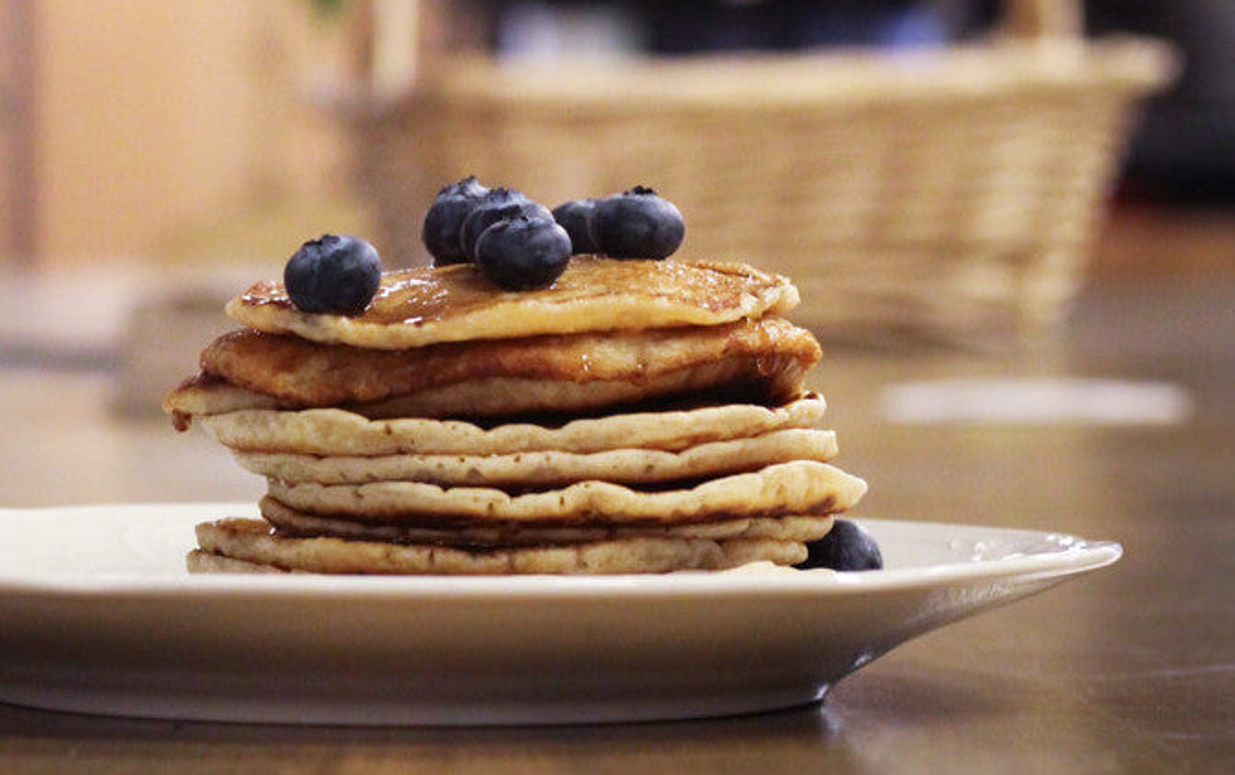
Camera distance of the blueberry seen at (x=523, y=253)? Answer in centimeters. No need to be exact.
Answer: 55 centimeters
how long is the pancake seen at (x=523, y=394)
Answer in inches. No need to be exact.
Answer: 4 inches
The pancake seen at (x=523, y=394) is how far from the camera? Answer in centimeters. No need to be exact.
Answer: 55 centimeters
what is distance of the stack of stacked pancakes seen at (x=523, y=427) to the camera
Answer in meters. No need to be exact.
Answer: 0.54 meters
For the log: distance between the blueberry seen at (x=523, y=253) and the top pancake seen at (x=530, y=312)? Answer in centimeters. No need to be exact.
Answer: 1 centimeter
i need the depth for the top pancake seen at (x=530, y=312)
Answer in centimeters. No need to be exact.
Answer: 55 centimeters
